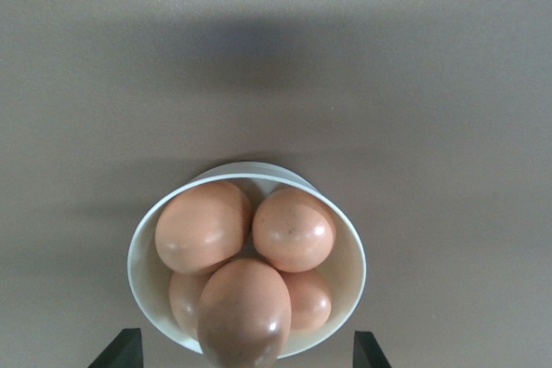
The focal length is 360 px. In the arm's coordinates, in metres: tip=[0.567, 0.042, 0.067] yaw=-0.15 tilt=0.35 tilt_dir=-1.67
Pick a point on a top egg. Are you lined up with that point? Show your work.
Top egg: pixel (243, 313)
Going straight down, the gripper lands at: (251, 339)
Error right in the image ≈ -0.003 m
Error up in the image ≈ 0.018 m
Image right, in the arm's axes = (cos(yaw), sin(yaw)) = (cos(-0.15), sin(-0.15)) = (0.989, -0.149)
Image up, in the arm's axes = (-sin(yaw), cos(yaw)) = (0.149, 0.989)
Move = error right × image right + error up × image up = -0.003 × (0.989, -0.149) + 0.018 × (0.149, 0.989) = (0.000, 0.018) m
New position = tip + move = (0.567, 0.042) + (0.000, 0.018) = (0.567, 0.060) m
Length of the move = √(0.000² + 0.018²) = 0.018 m
Lined up (within 0.02 m)? 0.018 < 0.02, so yes
